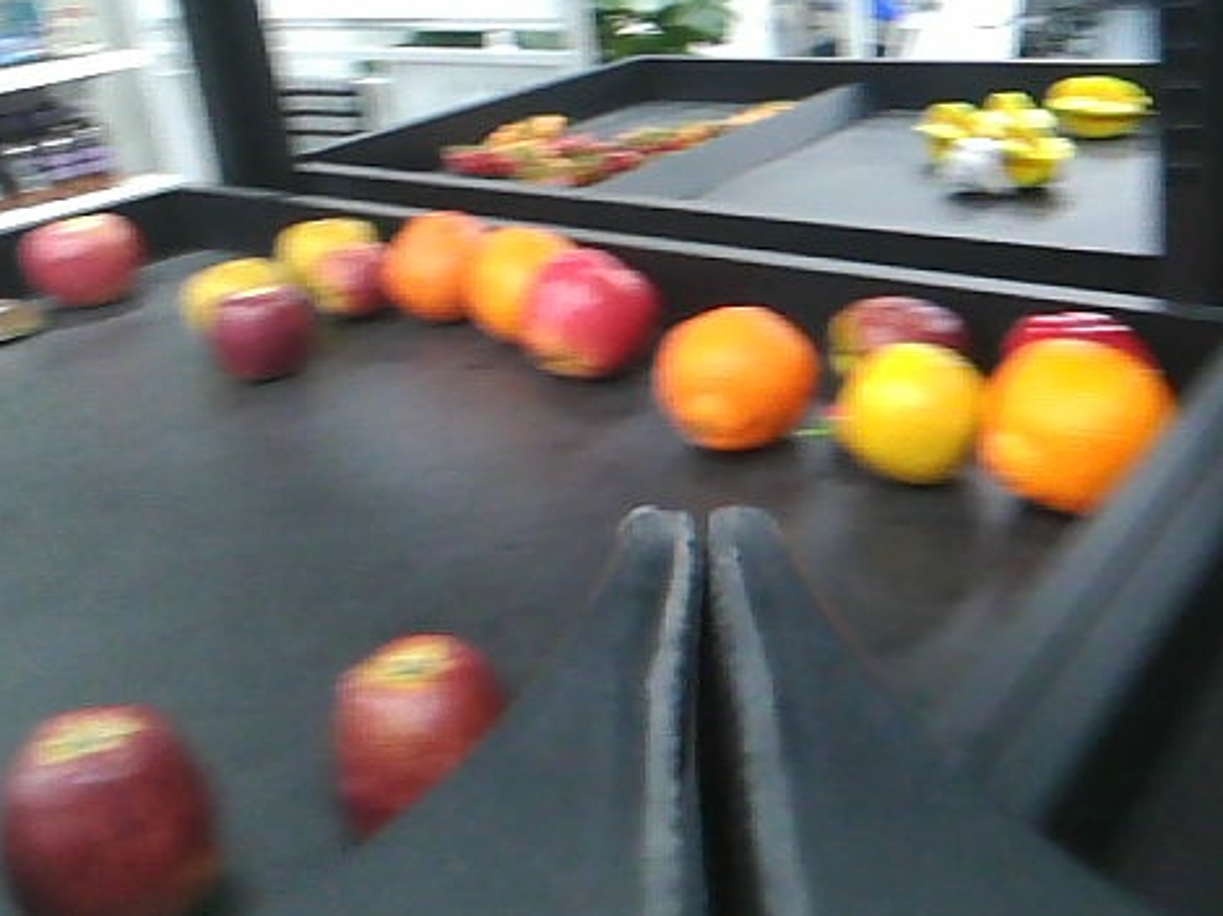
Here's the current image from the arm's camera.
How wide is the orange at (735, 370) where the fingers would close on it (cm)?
10.6
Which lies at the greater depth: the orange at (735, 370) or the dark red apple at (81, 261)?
dark red apple
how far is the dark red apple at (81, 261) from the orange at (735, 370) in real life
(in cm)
73.1
